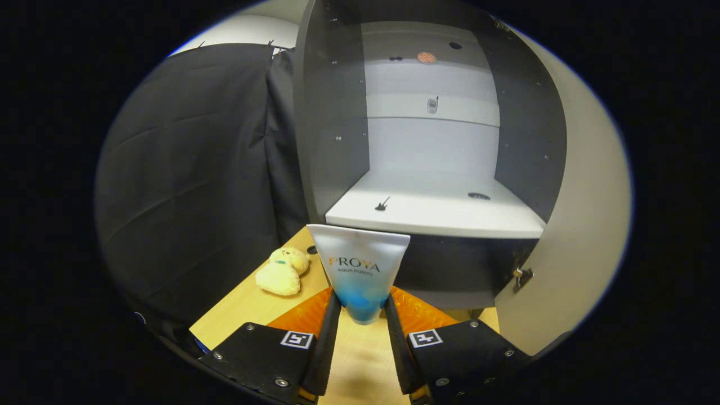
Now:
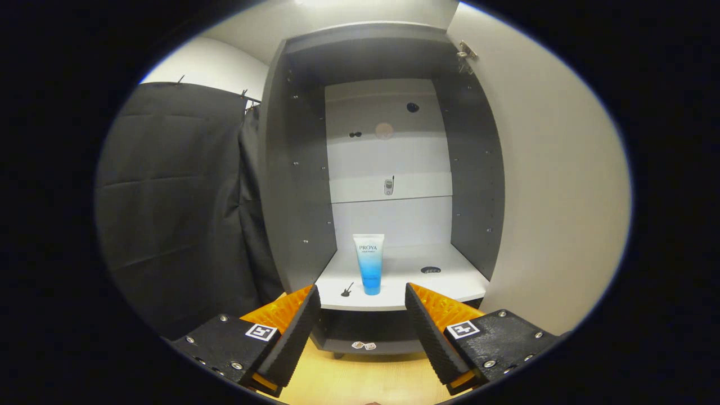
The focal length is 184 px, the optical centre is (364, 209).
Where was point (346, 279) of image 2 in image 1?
[381, 194]
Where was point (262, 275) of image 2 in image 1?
[285, 210]
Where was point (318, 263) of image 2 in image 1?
[348, 178]
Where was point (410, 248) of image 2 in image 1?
[451, 176]
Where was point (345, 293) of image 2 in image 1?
[380, 208]
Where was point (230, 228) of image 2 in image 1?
[254, 160]
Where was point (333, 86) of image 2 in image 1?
[370, 23]
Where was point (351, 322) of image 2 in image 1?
hidden
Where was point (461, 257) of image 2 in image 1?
[509, 192]
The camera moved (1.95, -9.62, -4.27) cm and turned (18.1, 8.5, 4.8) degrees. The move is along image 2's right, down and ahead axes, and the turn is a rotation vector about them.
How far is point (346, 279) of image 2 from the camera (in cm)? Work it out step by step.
In image 1: (381, 194)
Lens distortion: too large to triangulate
Depth by eye ≈ 36.3 cm
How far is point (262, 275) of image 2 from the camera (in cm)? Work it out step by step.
In image 1: (285, 210)
Lens distortion: too large to triangulate
Depth by eye ≈ 82.0 cm
